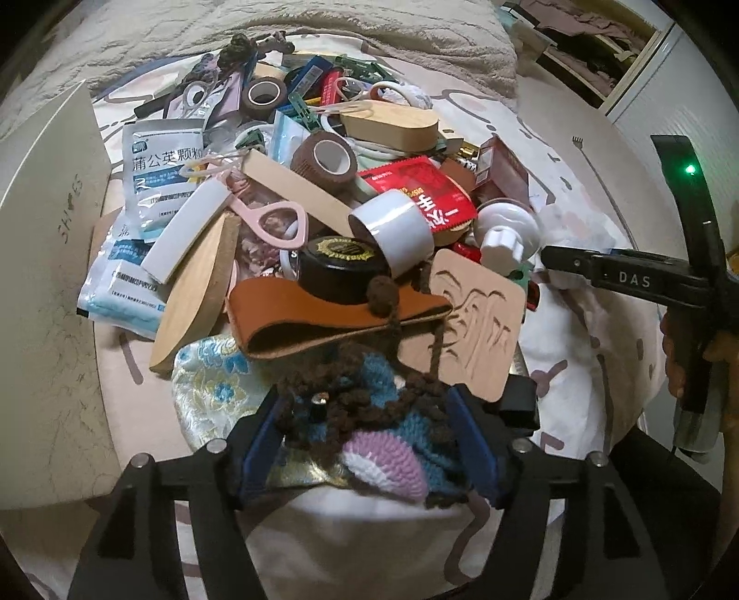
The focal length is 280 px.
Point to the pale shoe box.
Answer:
[51,259]

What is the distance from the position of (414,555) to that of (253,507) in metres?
0.095

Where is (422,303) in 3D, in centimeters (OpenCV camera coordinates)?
(2.6, -0.6, 13.0)

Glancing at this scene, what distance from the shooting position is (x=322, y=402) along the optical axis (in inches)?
4.33

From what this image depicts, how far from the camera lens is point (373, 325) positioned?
0.382ft

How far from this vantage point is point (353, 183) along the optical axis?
0.164 metres

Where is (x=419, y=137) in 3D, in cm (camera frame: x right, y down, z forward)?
(3.9, -13.2, 17.9)

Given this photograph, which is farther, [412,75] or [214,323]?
[412,75]

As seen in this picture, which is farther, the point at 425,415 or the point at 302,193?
the point at 302,193

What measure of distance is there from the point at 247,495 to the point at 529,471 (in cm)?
7.9

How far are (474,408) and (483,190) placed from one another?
159 mm

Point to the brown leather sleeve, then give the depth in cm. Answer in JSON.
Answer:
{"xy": [324, 319], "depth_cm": 11.0}

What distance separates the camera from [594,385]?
0.179 m

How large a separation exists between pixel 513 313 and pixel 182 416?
7.07 inches

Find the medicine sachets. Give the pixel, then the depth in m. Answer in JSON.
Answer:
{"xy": [157, 180], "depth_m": 0.132}

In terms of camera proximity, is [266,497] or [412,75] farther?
[412,75]

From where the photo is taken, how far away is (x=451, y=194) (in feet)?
0.547

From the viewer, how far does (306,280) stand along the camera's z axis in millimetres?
123

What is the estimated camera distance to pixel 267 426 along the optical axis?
86 millimetres

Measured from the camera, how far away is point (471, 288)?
142mm

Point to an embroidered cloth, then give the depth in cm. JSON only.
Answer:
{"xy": [208, 369], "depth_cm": 11.8}
